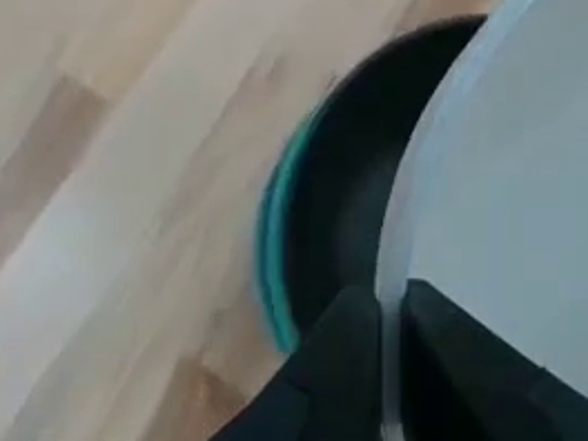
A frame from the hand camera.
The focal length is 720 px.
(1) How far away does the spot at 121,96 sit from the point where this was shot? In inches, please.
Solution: 14.1in
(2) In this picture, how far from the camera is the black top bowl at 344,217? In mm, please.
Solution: 222mm
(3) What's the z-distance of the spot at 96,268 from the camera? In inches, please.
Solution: 13.6in
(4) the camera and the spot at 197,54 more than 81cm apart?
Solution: no
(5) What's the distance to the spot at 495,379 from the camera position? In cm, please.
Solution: 7.3cm
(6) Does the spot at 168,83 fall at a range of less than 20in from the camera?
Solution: yes
